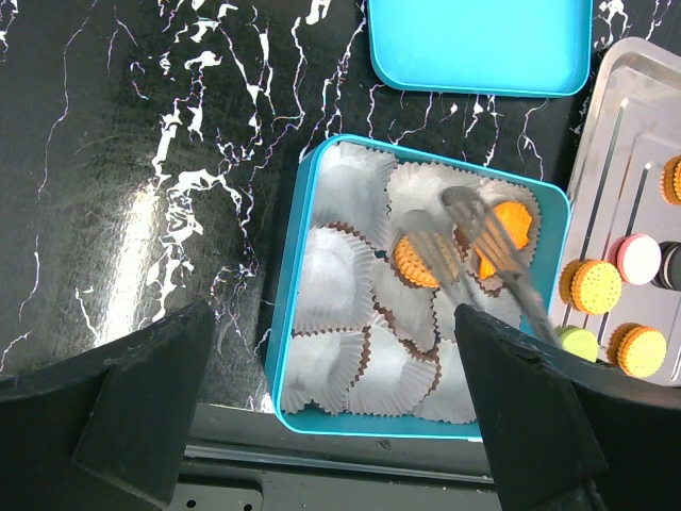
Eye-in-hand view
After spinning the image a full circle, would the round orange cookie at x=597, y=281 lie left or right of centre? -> right
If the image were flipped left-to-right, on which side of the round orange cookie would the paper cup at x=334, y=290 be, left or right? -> right
